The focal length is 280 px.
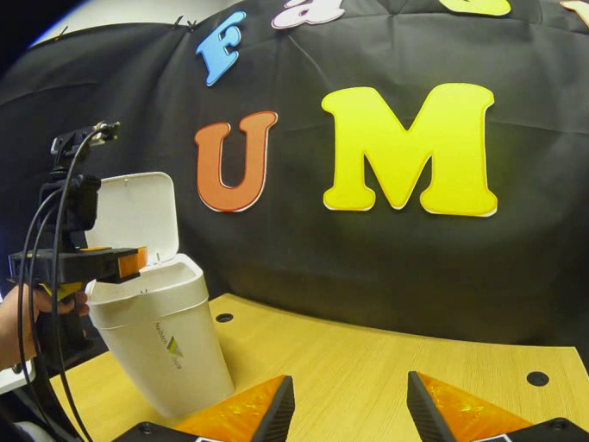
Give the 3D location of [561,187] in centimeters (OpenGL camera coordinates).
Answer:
(45.9, 9.3, -31.6)

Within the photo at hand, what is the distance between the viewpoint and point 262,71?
671mm

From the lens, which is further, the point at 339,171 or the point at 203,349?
the point at 339,171

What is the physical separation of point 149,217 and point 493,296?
71.1 cm

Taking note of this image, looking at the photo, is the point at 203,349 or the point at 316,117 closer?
the point at 203,349

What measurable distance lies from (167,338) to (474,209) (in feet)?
1.85

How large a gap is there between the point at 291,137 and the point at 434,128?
12.74 inches

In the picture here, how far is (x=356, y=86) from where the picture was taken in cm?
53.0

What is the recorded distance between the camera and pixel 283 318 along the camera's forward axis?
0.73 metres

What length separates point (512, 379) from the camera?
0.32 m

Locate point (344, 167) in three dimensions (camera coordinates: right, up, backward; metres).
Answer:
(0.100, 0.127, -0.563)

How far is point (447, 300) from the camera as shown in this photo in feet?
1.61

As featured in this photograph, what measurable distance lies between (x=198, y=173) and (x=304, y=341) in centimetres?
63.2

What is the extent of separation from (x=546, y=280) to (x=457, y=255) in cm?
20.4

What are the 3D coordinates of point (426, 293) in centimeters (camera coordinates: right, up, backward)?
(27.5, -17.1, -51.4)

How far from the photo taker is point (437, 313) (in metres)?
0.51

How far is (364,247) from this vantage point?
0.57m

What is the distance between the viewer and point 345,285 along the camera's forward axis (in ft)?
2.02

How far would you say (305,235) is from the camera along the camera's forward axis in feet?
2.11

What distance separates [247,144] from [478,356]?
81.3cm

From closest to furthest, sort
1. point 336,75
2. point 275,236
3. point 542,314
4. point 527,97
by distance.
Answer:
point 527,97
point 542,314
point 336,75
point 275,236

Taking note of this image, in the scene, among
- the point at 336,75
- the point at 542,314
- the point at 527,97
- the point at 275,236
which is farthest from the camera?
the point at 275,236
